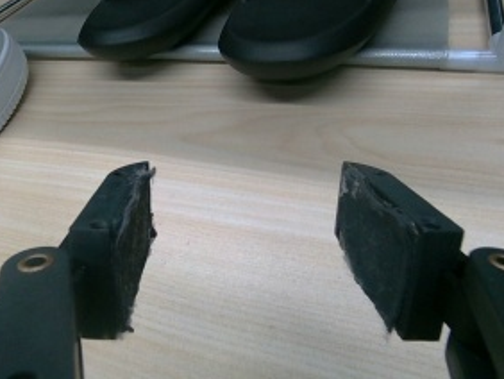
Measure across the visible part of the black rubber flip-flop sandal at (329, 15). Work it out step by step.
Real size ≈ 9.2 cm
Edges: (231, 15), (386, 15)
Apparent size = 386 - 231 = 155 px
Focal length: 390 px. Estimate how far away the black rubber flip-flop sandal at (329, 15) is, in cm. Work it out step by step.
Depth = focal length · real size / apparent size = 390 · 9.2 / 155 = 23.1 cm
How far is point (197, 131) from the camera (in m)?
0.228
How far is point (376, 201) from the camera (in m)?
0.081
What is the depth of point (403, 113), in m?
0.204
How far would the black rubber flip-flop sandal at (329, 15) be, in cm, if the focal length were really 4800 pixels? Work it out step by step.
Depth = focal length · real size / apparent size = 4800 · 9.2 / 155 = 284.9 cm
